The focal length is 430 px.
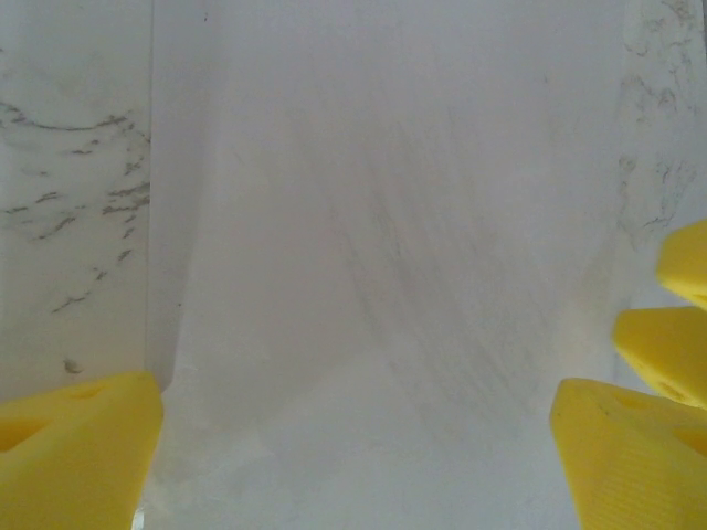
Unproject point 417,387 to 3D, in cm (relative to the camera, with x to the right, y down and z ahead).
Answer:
(2.1, 4.0, 13.9)

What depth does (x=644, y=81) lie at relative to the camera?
0.224m

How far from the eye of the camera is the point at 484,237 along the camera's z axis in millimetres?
156

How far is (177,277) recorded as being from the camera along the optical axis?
9.6 cm

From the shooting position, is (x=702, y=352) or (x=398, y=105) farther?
(x=702, y=352)

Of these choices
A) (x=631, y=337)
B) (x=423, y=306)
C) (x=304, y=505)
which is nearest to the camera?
(x=304, y=505)

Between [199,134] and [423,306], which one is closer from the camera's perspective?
[199,134]

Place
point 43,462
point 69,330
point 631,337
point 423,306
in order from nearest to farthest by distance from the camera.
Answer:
point 43,462 < point 69,330 < point 423,306 < point 631,337

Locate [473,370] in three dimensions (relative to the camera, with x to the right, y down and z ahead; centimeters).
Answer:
(4.4, 3.9, 15.5)

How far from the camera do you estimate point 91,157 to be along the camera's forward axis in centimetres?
8.6

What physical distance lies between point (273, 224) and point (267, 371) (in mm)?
37

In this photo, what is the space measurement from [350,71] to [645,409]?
105 mm

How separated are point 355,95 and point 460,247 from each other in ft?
0.202

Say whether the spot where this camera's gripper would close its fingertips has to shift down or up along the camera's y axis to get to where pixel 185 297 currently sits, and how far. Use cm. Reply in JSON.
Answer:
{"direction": "up", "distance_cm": 2.2}

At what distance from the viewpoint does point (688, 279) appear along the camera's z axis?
10.6 cm

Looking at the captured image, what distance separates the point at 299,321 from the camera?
0.375 feet

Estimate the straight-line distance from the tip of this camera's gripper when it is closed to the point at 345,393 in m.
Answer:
0.029

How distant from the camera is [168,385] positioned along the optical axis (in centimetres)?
9.6

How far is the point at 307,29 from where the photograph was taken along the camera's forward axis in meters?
0.112

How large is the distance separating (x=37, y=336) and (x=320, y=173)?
2.87 inches

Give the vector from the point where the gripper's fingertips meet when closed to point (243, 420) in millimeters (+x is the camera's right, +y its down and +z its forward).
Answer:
(-28, 9, 11)

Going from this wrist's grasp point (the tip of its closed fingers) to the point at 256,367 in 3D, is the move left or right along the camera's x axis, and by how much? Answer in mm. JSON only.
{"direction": "left", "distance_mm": 25}

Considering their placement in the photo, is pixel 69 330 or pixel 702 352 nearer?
pixel 69 330

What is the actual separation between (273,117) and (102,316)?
0.060 meters

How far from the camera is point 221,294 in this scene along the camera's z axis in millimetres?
102

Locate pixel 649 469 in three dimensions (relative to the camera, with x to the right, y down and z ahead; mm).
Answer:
(45, 31, 65)

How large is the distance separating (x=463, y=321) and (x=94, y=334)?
0.111 m
